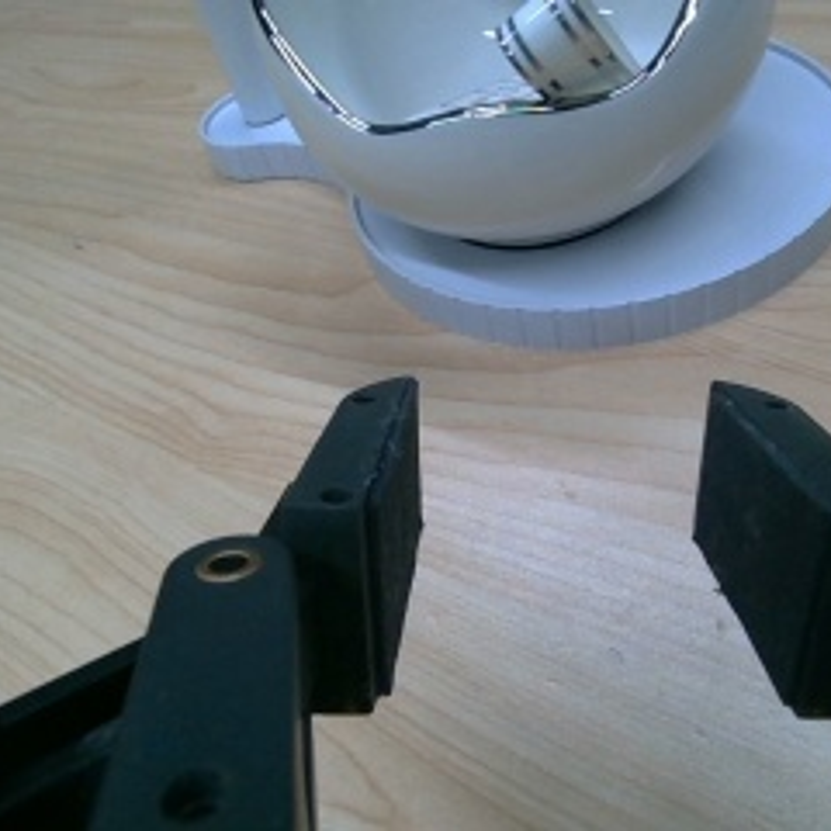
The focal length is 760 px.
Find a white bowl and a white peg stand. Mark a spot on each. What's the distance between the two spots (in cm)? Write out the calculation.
White bowl: at (503, 164), depth ~ 17.2 cm
White peg stand: at (621, 285), depth ~ 20.4 cm
Difference in the image plane ~ 3.9 cm
Depth difference = 20.4 - 17.2 = 3.2 cm
Straight-line distance = sqrt(difference in the image plane**2 + depth difference**2) = sqrt(3.9**2 + 3.2**2) = 5.0 cm
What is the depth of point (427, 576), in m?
0.18
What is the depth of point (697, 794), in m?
0.14
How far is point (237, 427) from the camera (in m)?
0.22
